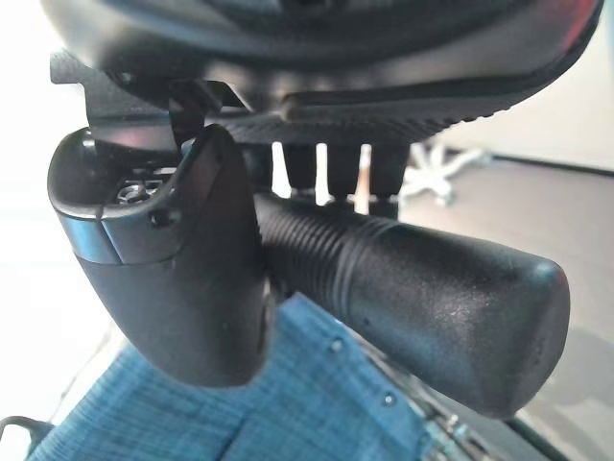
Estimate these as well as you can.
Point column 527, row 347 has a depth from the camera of 6.0 centimeters.
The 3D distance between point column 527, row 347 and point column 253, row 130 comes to 8.9 centimeters.
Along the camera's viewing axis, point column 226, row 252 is 7.4 centimeters out.
